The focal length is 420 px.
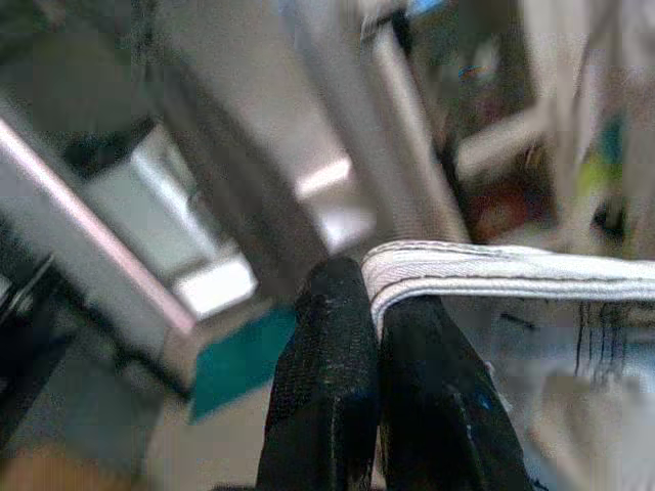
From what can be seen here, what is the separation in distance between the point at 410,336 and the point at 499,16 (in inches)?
38.96

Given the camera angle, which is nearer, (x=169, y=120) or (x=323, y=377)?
(x=323, y=377)

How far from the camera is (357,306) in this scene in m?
0.07

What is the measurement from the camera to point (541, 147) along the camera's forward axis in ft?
3.06

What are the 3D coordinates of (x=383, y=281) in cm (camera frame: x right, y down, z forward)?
(1.0, 0.7, 8.0)

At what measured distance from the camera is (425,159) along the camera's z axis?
91.8 centimetres

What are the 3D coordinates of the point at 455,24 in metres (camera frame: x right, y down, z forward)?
(0.255, -0.452, 0.841)

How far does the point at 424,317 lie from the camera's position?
69 mm

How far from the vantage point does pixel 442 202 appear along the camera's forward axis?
0.97 metres

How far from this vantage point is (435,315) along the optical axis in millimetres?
70

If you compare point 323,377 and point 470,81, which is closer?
point 323,377

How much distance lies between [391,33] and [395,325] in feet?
2.84

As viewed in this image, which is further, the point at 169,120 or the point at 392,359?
the point at 169,120

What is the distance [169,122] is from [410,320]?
1082 mm

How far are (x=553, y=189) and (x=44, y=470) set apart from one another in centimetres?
125.2

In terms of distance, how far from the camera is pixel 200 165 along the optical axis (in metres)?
1.08

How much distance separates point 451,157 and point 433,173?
0.197 feet

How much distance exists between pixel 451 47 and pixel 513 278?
3.165 ft

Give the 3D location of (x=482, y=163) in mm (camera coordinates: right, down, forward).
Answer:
(343, -187, 938)

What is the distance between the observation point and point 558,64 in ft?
2.84

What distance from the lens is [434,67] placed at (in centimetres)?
94.1
